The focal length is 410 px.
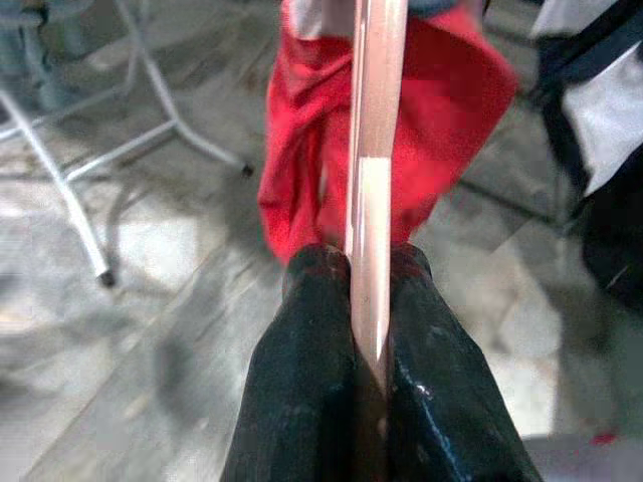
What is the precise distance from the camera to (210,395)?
0.784 metres

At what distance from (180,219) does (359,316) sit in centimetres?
104.0

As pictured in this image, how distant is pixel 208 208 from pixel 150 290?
275 mm

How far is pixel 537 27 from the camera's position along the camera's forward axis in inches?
24.93

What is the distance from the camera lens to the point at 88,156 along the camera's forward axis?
1.131 metres

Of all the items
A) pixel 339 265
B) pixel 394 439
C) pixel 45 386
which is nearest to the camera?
pixel 394 439

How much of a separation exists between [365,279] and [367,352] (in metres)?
0.012

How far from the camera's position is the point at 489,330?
973 millimetres

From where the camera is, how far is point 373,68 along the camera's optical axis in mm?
76

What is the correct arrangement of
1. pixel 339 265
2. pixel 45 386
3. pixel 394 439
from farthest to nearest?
pixel 45 386
pixel 339 265
pixel 394 439

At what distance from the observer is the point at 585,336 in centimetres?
101.8

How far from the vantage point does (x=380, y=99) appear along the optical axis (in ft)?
0.250

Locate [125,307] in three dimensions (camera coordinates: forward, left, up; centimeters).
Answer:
(86.4, 42.8, -14.6)

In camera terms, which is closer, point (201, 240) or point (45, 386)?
point (45, 386)

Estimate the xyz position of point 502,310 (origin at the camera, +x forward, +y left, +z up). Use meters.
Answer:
(1.023, -0.444, -0.180)

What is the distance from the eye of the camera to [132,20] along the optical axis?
92.6cm

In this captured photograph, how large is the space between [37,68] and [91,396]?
0.887 metres

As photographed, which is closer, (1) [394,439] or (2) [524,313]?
(1) [394,439]

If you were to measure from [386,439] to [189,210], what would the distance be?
1.065 meters

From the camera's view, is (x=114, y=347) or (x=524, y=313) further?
(x=524, y=313)

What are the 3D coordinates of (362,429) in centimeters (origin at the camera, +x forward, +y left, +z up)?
(6.3, -0.6, -2.9)

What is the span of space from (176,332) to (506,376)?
0.724 meters

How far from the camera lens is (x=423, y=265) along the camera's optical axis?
8.2 centimetres
